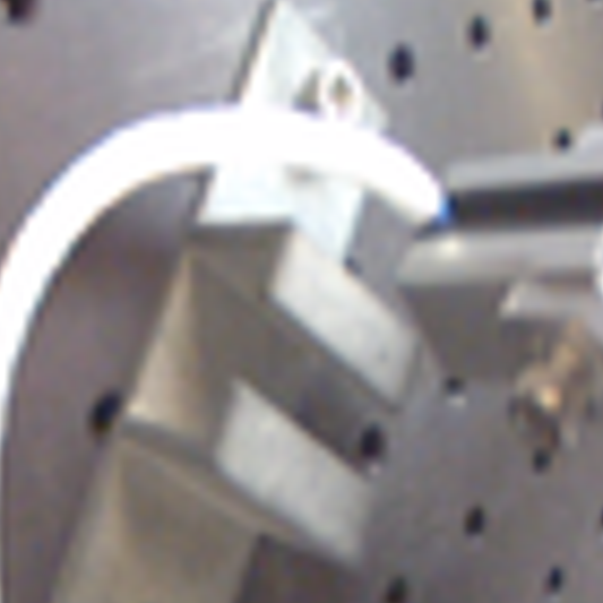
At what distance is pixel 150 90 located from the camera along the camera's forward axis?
0.455 feet

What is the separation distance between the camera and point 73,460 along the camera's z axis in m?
0.131

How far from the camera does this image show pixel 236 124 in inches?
5.22

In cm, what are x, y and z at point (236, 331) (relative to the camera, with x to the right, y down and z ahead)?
(-1.0, 0.4, 14.4)

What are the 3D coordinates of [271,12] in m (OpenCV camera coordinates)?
(-0.005, -0.037, 0.150)

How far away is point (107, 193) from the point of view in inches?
4.91

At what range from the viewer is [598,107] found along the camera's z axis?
219mm

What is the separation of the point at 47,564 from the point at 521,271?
7.5 cm

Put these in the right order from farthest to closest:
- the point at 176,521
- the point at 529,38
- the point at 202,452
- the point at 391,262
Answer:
the point at 529,38 → the point at 391,262 → the point at 176,521 → the point at 202,452

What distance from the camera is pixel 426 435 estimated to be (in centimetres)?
17.9

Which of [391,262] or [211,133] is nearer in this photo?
[211,133]

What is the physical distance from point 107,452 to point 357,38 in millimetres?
74

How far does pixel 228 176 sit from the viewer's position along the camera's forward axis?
0.144m

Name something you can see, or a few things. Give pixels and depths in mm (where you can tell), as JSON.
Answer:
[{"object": "cable", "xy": [4, 357]}, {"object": "fixture", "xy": [228, 417], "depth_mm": 116}]

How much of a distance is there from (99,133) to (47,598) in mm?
53

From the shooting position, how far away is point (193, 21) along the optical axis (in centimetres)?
14.3

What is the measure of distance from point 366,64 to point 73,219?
0.068m

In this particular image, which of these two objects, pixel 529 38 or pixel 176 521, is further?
pixel 529 38
